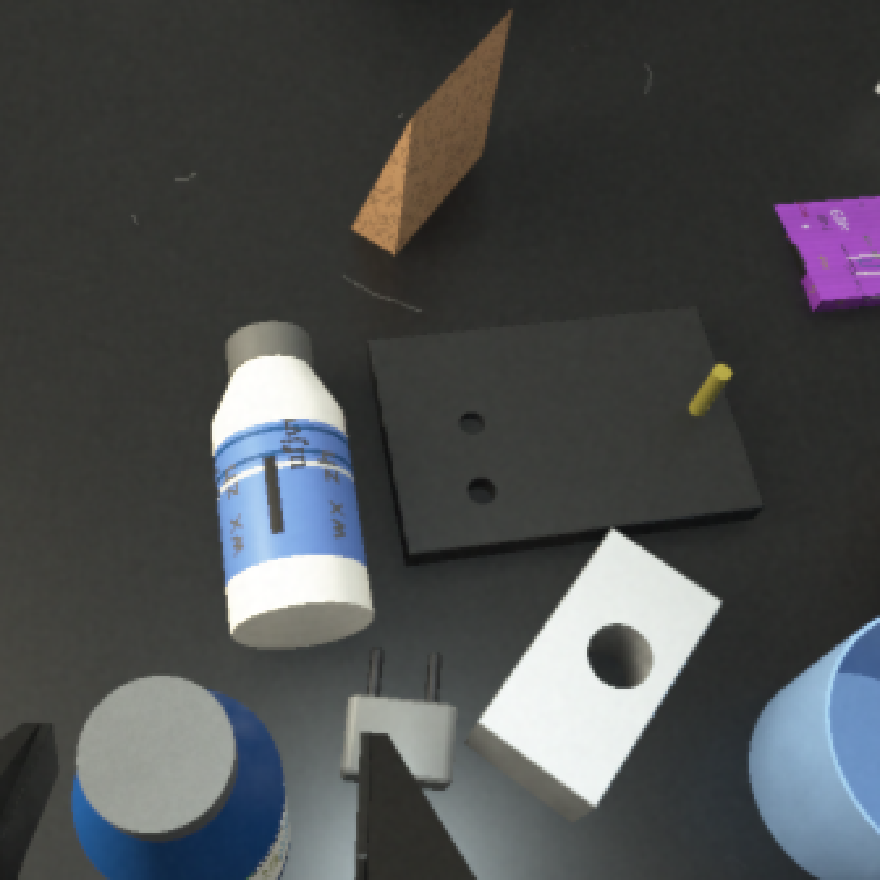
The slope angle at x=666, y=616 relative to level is 0°.
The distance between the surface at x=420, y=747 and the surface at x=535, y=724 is 1.5in.
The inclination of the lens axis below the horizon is 62°.
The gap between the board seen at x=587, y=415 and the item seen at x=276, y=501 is 0.7in.
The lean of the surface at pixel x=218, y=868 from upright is 20°.
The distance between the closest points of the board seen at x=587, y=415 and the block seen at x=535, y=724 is 0.3in.
